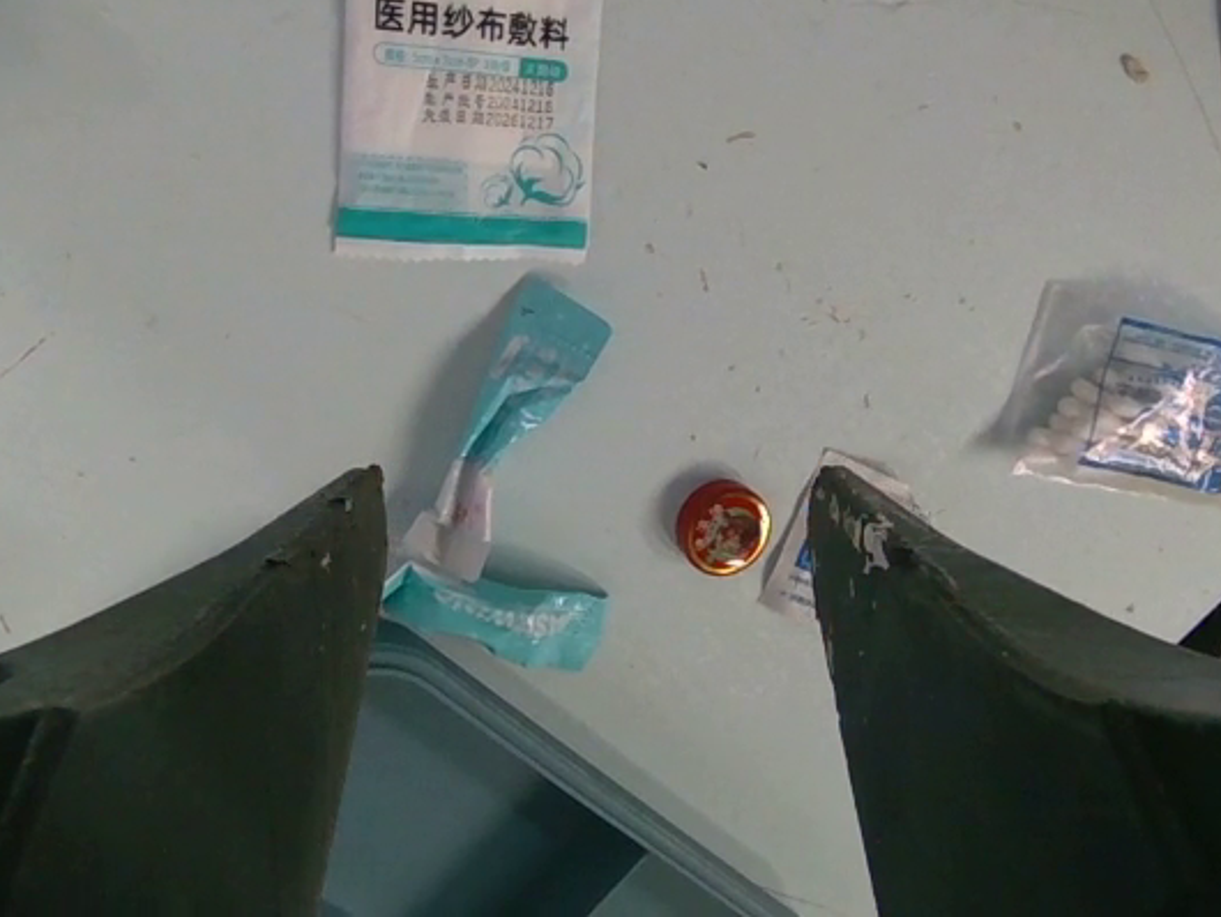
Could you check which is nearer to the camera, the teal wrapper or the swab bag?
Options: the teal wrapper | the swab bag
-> the teal wrapper
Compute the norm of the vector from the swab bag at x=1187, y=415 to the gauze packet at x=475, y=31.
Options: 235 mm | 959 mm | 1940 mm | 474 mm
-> 235 mm
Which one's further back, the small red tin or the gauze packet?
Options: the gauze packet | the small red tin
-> the small red tin
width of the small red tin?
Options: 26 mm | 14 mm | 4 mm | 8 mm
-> 26 mm
